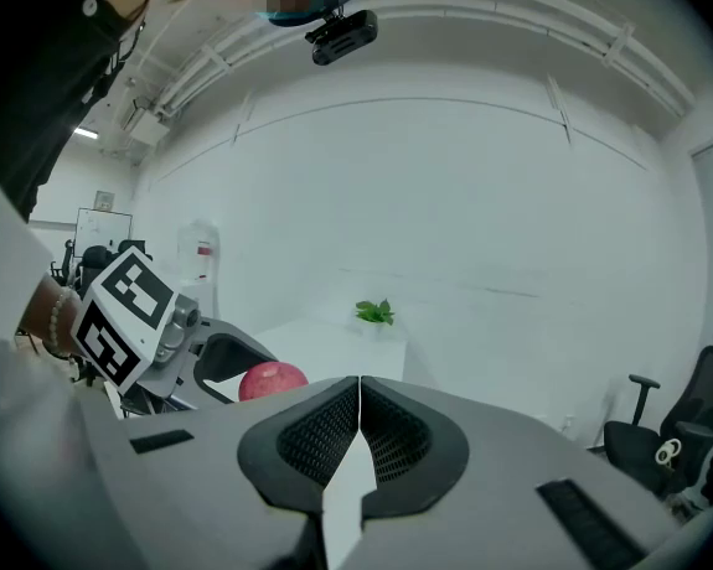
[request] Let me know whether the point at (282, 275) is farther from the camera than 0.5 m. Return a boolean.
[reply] true
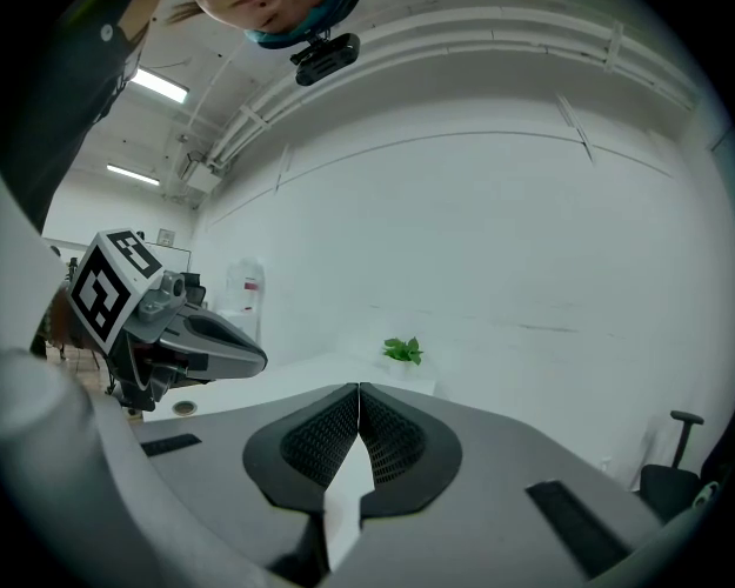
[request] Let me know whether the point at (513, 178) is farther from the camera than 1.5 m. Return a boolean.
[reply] false
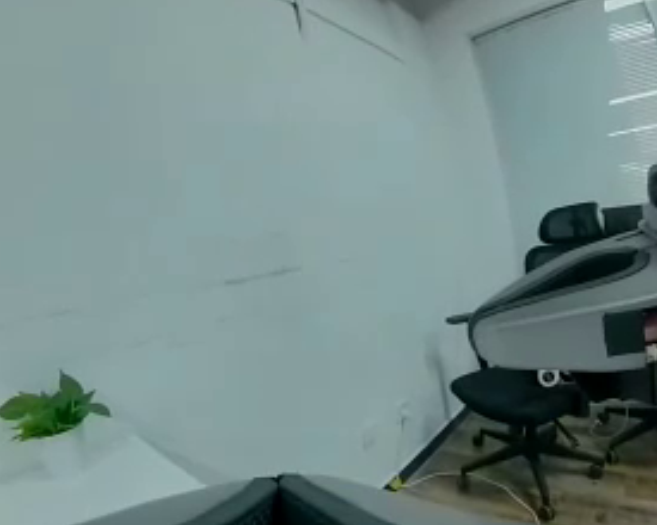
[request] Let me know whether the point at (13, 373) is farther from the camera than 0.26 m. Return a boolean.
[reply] true
